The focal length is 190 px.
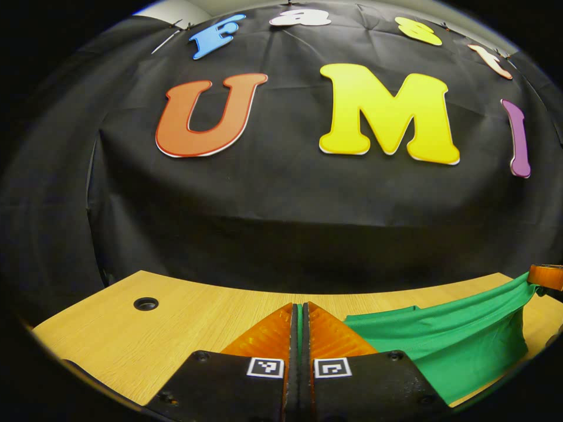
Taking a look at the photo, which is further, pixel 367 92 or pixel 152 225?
pixel 152 225

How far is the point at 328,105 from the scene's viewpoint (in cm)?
37.3

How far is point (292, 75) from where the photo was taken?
1.246 feet

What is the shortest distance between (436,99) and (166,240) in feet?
2.748

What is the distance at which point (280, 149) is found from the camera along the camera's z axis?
397mm

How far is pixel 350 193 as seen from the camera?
0.374m

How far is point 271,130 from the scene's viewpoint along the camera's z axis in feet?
1.300

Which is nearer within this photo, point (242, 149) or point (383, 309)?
point (383, 309)

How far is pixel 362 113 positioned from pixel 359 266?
0.410 meters

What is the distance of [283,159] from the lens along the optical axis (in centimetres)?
39.7

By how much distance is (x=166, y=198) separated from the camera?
42.4 cm

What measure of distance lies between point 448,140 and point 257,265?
58.8 centimetres

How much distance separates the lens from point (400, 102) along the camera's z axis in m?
0.313

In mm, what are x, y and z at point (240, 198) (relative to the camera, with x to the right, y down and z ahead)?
(-92, -30, 408)

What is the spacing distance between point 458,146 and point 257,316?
0.624m

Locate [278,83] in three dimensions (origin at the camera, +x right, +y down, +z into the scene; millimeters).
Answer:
(-23, -378, 386)

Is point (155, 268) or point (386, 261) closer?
point (386, 261)

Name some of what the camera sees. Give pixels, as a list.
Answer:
- green shirt [451, 342]
- tabletop [169, 327]
